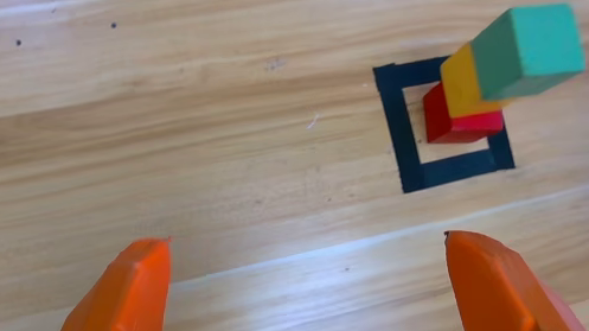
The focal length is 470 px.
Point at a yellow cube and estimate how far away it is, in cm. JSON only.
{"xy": [460, 69], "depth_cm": 31.1}
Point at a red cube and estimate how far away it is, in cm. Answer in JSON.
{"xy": [443, 128], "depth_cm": 34.2}
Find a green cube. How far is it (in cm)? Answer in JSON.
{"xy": [527, 51], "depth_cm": 25.7}
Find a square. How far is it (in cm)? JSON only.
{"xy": [394, 77], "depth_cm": 37.1}
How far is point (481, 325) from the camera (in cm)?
11.5
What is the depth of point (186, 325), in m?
0.33
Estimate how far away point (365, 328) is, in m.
0.35
